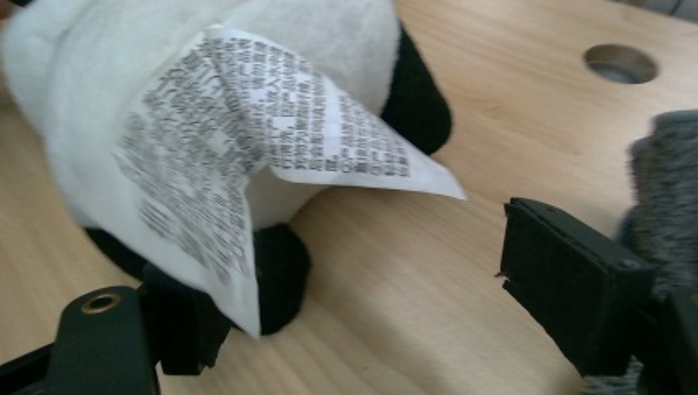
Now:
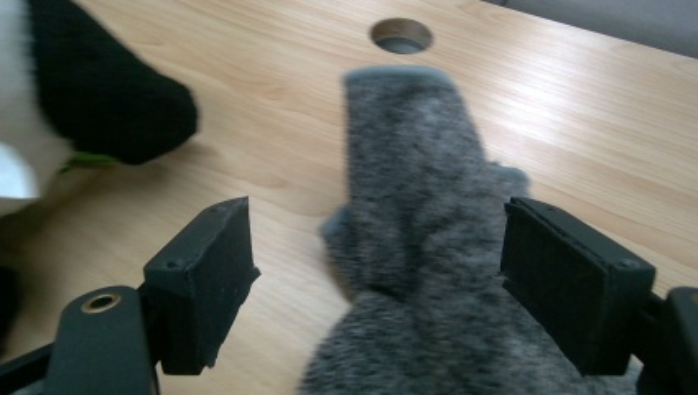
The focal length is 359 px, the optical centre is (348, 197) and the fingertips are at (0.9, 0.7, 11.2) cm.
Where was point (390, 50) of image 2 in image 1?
[607, 77]
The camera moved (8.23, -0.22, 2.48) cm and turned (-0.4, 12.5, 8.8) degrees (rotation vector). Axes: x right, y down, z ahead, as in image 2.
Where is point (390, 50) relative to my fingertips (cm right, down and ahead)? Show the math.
Match in image 1: (607, 77)
Lens distortion: small
With the camera's turn undone = (607, 77) rotated by (0.4, -12.5, -8.8) degrees = (485, 59)
Shift in x = 485 - 390 = 95 px
Pixels from centre = 485 - 348 = 137 px
Depth = (focal length * move right - pixels from centre * move ahead) / shift = (359 * 8.23 - 137 * 2.48) / 95 = (2954.57 - 339.76) / 95 = 2614.81 / 95 = 27.5 cm
Right of the camera = (x - centre x) * depth / focal length = (390 - 348) * 27.5 / 359 = 3.2 cm
Down from the camera = (y - centre y) * depth / focal length = (50 - 197) * 27.5 / 359 = -11.3 cm
From the fingertips = (right, down, depth) - fingertips = (3.2, -11.3, 27.5) - (0.9, 0.7, 11.2) = (2.3, -12.0, 16.3) cm
Would the fingertips close on that exact spot? no
